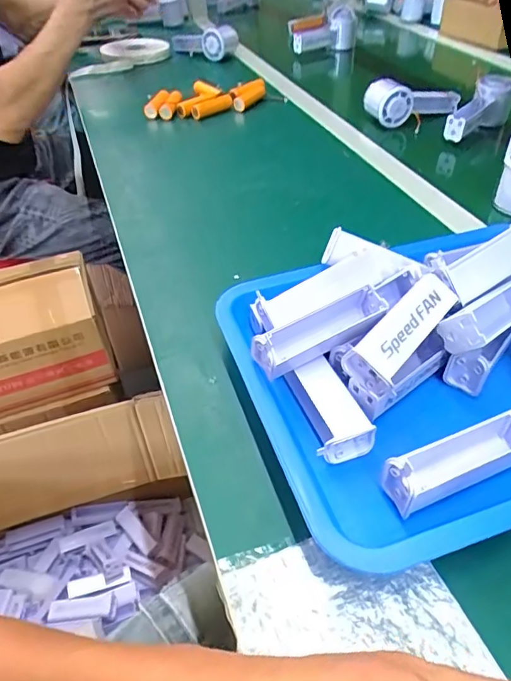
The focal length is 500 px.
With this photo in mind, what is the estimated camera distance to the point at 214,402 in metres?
0.39

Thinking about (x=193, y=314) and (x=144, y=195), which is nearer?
(x=193, y=314)

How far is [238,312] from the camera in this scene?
43.1 centimetres

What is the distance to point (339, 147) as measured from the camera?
71.4 centimetres

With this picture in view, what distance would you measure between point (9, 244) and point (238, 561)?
95.0 centimetres

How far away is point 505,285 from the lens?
1.304 ft

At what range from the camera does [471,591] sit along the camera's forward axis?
0.29 meters

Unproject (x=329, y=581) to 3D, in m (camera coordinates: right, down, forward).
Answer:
(0.042, 0.138, 0.283)

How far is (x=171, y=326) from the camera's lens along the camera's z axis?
0.45 metres

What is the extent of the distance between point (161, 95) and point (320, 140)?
0.36 m

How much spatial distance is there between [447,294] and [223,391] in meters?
0.19

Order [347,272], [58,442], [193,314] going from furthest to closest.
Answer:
[58,442] > [193,314] > [347,272]

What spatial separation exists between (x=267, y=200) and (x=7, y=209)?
0.65 meters

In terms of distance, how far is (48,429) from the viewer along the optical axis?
2.518 feet

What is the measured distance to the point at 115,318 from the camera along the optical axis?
51.64 inches

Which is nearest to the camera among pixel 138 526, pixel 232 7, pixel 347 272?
pixel 347 272

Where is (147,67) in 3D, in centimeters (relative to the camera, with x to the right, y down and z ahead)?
(-28.2, -71.6, 130.3)

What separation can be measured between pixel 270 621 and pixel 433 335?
215 mm

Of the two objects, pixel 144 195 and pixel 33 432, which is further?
pixel 33 432

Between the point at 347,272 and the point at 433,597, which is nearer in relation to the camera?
the point at 433,597

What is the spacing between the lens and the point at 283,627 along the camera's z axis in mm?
269

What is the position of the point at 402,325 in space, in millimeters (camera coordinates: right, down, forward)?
(104, -10, 352)

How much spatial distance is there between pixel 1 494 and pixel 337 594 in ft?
2.31
